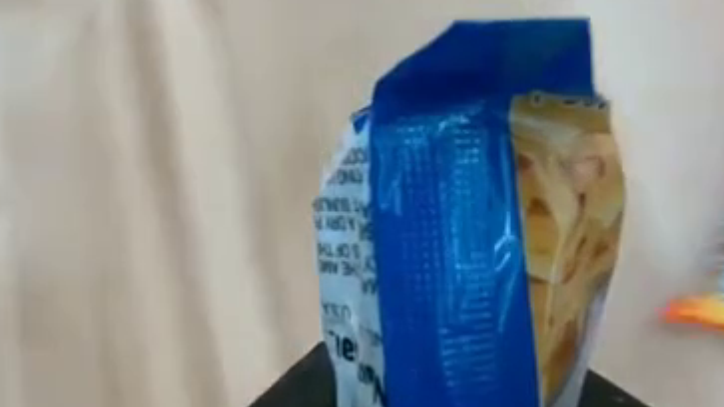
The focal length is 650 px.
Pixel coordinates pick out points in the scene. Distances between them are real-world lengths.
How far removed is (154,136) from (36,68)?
0.126 metres

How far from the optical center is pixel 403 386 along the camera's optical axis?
0.063 m

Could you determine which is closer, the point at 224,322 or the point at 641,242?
the point at 641,242

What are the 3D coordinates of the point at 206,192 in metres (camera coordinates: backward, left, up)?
(-0.388, 0.093, 0.006)

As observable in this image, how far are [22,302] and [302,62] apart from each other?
0.238 meters

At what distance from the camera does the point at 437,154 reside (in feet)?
0.210

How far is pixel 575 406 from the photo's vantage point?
0.236 ft

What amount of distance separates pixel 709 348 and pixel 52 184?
1.304 feet

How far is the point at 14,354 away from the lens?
0.404 meters

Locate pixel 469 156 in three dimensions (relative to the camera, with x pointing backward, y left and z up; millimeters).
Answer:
(-64, -10, 4)

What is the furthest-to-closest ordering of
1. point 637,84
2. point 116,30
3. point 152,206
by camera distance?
point 116,30 > point 152,206 > point 637,84

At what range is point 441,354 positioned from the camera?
0.062 metres

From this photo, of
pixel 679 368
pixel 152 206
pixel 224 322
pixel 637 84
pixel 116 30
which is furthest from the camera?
pixel 116 30

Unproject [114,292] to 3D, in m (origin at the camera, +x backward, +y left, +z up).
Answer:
(-0.391, 0.152, -0.055)

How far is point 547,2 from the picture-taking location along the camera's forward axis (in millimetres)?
349

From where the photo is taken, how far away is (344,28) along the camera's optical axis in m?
0.387

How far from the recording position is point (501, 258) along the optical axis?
6.3cm

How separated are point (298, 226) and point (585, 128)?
0.977ft

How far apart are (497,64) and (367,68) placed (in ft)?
1.019

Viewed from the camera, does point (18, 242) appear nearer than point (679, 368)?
No

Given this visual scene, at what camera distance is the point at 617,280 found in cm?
29.9

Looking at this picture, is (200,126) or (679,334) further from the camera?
(200,126)

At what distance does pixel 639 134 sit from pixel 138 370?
0.983 ft
